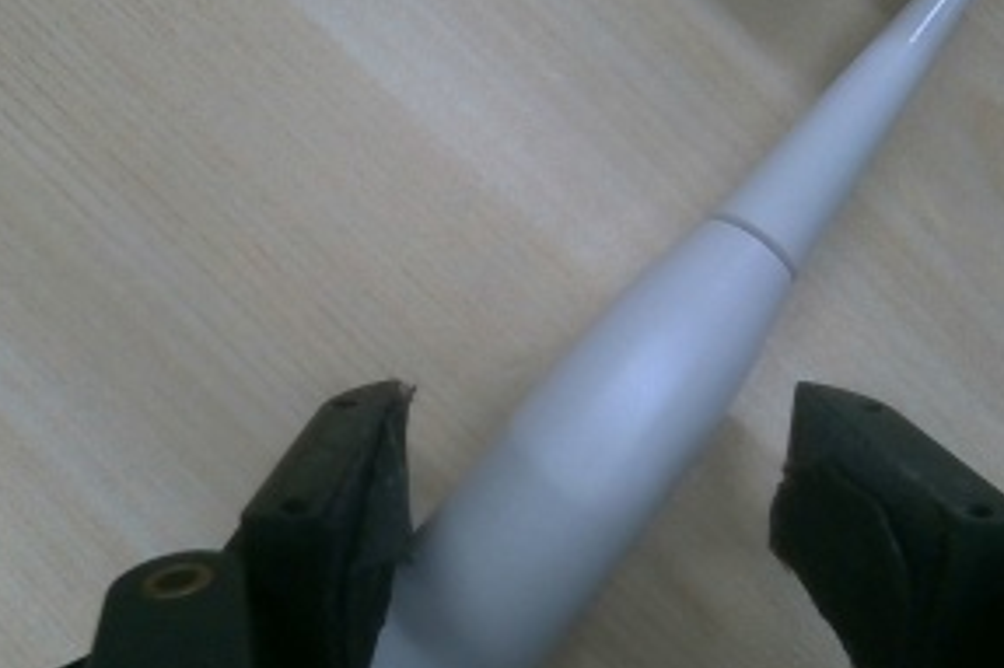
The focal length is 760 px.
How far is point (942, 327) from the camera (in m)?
0.12
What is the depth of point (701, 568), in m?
0.12
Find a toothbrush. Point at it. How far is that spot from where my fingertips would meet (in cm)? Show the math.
Where the fingertips would meet: pixel (587, 428), depth ~ 11.2 cm
Toothbrush: pixel (529, 533), depth ~ 10.6 cm
Forward = object depth - fingertip depth = 10.6 - 11.2 = -0.6 cm
Right of the fingertips ~ -0.8 cm
Down from the fingertips ~ 1.4 cm
Total distance = sqrt(forward**2 + right**2 + down**2) = sqrt((-0.6)**2 + (-0.8)**2 + 1.4**2) = 1.7 cm
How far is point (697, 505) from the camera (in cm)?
12.2
